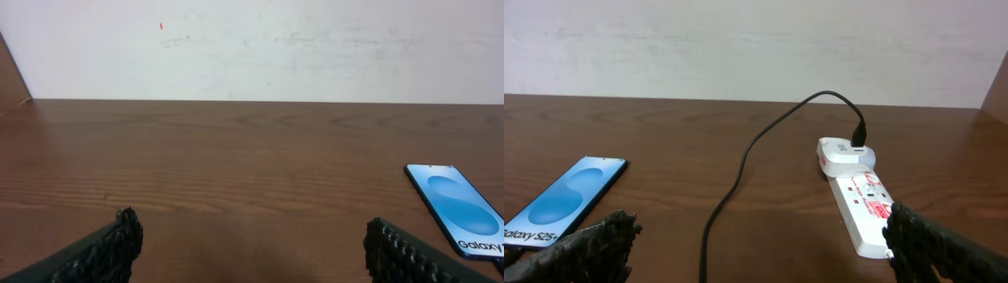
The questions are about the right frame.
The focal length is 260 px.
1. Quick check: width of the socket at pixel x=862, y=202? (Unit: centimetres) Tell me briefly.
6.2 cm, roughly.
2. distance from camera to the socket at pixel x=862, y=202? (Unit: centimetres) Answer in a sentence.
The socket at pixel x=862, y=202 sits about 30.7 cm away.
